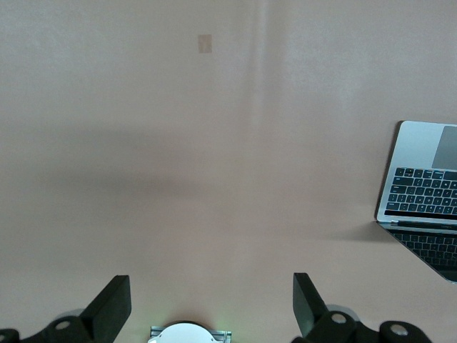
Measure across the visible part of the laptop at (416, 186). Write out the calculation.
True span ≈ 24.5 cm
Opposite edges: (416, 121), (416, 254)
Span in the image = 254 - 121 = 133 px
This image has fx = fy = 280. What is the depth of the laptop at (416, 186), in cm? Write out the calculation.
Distance = focal length · true span / span in the image = 280 · 24.5 / 133 = 51.6 cm
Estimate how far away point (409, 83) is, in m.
0.501
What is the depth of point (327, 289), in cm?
63.4
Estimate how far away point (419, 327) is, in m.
0.668
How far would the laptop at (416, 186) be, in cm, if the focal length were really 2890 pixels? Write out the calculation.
Distance = focal length · true span / span in the image = 2890 · 24.5 / 133 = 532.4 cm
